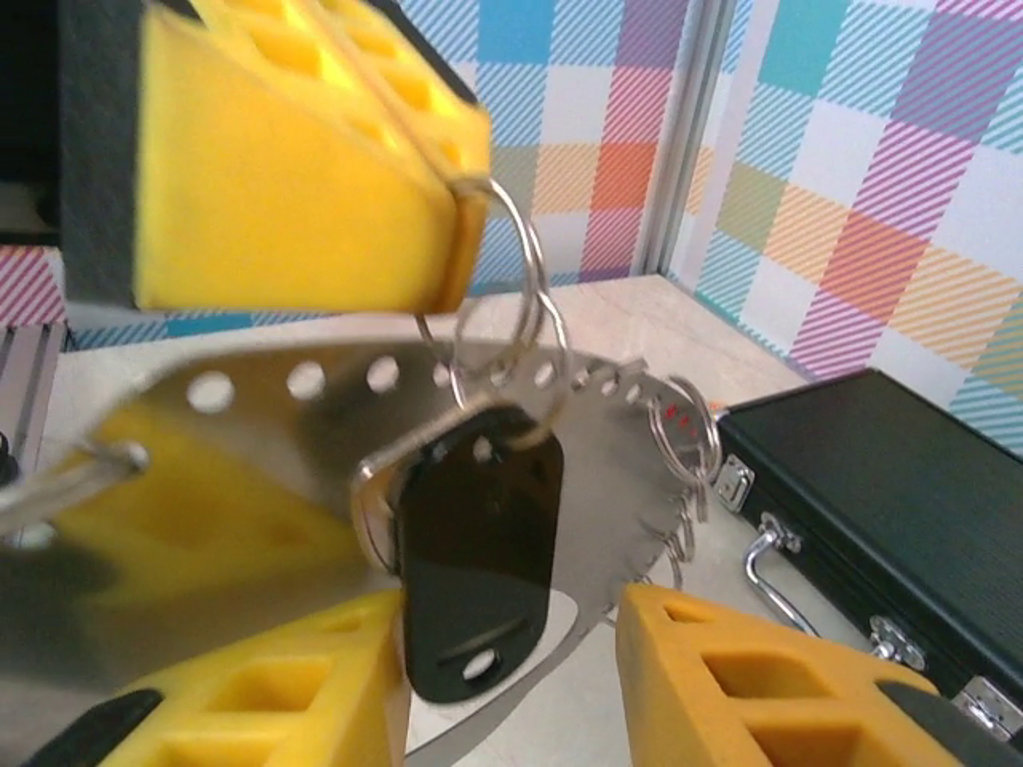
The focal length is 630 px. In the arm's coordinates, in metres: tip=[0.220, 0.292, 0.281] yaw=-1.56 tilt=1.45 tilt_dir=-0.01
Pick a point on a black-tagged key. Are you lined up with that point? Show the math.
Black-tagged key: at (480, 560)
Where the gripper would land if lowered straight down: (510, 640)
Error right in the picture ≈ -0.005 m
Error up in the picture ≈ 0.004 m
Picture right, in the arm's axes = (cos(yaw), sin(yaw)) = (cos(-1.56), sin(-1.56)) = (0.011, -1.000)
Picture up, in the arm's axes = (-sin(yaw), cos(yaw)) = (1.000, 0.011)
Move = error right × picture right + error up × picture up = -0.005 × (0.011, -1.000) + 0.004 × (1.000, 0.011) = (0.004, 0.005) m
Goal = tip + move = (0.220, 0.292) + (0.004, 0.005) = (0.224, 0.297) m
Length of the move = √(0.004² + 0.005²) = 0.006 m
Lined up (within 0.02 m)? 0.006 < 0.02, so yes
